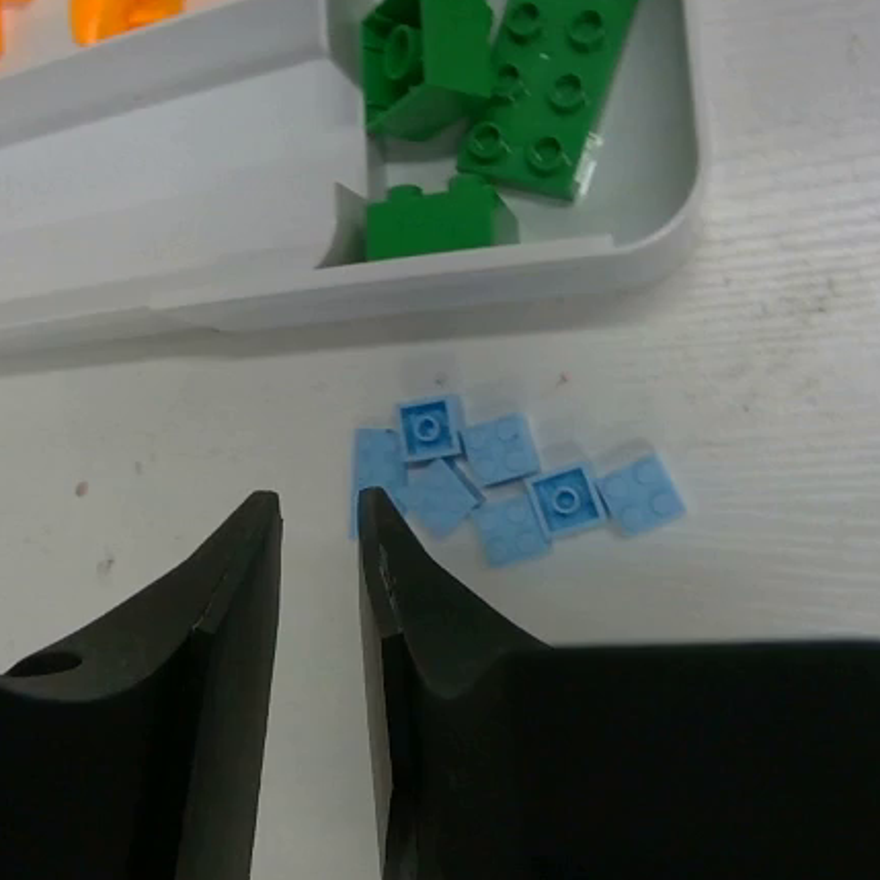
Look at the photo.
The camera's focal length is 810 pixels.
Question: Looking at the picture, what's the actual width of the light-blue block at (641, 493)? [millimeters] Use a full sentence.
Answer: The real width of the light-blue block at (641, 493) is roughly 16mm.

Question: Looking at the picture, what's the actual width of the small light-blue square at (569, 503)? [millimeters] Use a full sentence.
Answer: The physical width of the small light-blue square at (569, 503) comes out to 15mm.

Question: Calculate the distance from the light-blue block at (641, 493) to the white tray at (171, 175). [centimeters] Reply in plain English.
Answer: Straight-line distance, the light-blue block at (641, 493) to the white tray at (171, 175): 17.0cm.

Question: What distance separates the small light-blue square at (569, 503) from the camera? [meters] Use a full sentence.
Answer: From where the picture was taken, the small light-blue square at (569, 503) is about 0.204m away.

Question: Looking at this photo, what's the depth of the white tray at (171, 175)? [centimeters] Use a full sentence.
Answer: From where the picture was taken, the white tray at (171, 175) is about 25.8cm away.

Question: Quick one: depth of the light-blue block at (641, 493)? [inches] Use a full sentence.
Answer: Along the camera's viewing axis, the light-blue block at (641, 493) is 7.7in out.

